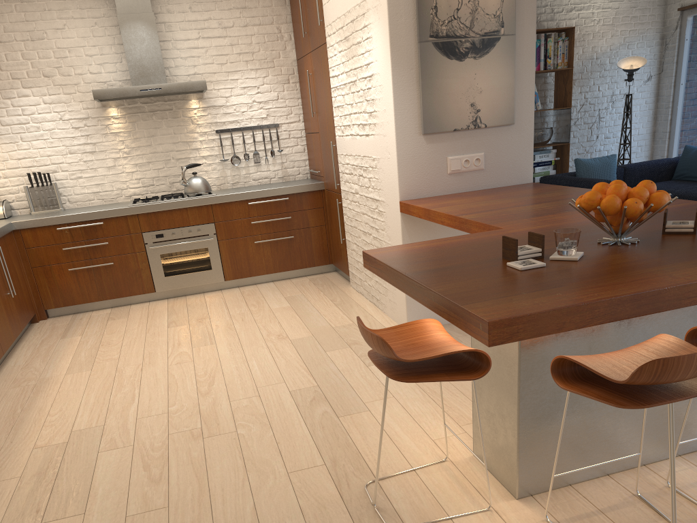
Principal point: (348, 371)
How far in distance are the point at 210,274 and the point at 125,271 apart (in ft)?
2.59

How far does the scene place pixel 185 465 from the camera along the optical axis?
112 inches

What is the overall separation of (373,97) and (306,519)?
299cm

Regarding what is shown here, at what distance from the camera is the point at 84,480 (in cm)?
281

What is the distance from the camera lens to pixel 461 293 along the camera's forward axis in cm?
182

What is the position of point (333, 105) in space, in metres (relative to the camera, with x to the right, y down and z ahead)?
(-0.13, -2.25, 5.01)

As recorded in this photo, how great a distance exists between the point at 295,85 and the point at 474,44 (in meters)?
2.82

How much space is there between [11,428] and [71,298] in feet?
8.12

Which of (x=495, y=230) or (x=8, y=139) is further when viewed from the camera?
(x=8, y=139)

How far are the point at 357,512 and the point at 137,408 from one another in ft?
5.73

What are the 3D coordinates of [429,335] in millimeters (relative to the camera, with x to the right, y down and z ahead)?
(309, -140, 2256)

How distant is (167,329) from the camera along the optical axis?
16.2ft

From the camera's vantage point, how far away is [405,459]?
8.87 feet

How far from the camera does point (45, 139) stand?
5.60m

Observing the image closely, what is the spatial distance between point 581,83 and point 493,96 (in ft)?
14.9

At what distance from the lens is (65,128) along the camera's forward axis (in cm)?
562

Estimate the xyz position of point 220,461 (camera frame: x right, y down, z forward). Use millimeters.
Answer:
(-616, 428, 2850)

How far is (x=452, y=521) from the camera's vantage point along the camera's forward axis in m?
2.26

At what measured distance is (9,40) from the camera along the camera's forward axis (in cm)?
527

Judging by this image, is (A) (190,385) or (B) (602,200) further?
(A) (190,385)

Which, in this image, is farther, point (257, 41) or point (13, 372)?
point (257, 41)

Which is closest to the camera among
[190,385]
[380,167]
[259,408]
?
[259,408]

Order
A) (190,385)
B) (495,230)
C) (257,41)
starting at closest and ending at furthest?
1. (495,230)
2. (190,385)
3. (257,41)
